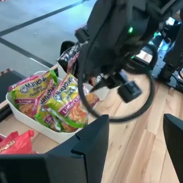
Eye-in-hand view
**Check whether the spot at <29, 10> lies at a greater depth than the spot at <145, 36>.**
Yes.

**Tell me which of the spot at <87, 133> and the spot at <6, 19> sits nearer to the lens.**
The spot at <87, 133>.

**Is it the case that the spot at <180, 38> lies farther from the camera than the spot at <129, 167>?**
Yes.

